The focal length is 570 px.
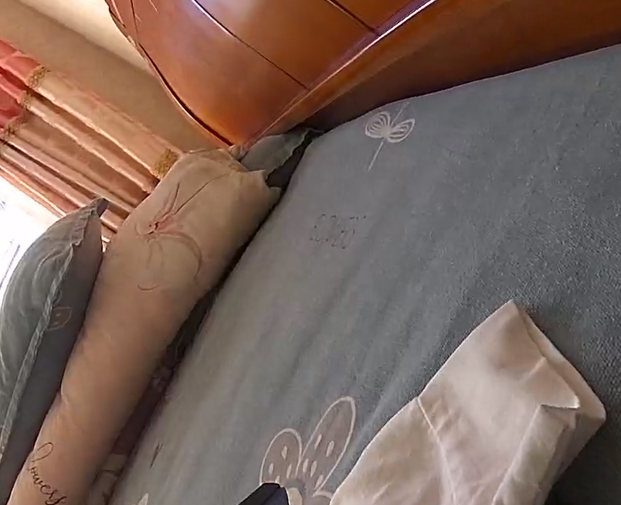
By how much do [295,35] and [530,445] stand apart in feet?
1.75

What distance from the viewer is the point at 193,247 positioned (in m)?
0.81

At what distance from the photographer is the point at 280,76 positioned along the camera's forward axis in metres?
0.74

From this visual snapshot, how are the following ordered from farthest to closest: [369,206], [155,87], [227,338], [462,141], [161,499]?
[155,87], [227,338], [161,499], [369,206], [462,141]

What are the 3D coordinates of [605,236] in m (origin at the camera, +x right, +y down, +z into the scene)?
(0.096, -0.008, 0.173)

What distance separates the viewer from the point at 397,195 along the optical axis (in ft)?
1.26

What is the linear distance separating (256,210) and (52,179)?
5.622ft

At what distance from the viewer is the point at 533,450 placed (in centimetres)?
11.5

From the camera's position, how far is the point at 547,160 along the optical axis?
235 mm

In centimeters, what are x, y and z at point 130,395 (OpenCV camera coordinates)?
(-28.0, 20.5, 83.3)

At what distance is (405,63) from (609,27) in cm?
20.9

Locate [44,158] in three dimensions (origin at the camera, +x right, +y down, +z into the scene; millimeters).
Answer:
(-1098, -421, 2181)

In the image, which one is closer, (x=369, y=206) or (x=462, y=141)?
(x=462, y=141)

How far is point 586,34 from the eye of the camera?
0.26 m

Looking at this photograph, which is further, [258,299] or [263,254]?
[263,254]

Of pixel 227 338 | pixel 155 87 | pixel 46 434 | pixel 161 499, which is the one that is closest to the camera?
pixel 161 499

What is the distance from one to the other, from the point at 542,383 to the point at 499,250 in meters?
0.10

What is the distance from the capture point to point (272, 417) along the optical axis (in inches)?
14.52

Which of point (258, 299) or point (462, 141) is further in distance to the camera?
point (258, 299)

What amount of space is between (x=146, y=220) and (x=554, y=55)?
2.358 ft

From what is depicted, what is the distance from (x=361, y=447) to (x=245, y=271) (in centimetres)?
50.0

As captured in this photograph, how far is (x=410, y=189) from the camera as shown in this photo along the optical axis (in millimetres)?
365

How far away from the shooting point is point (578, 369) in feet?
0.50
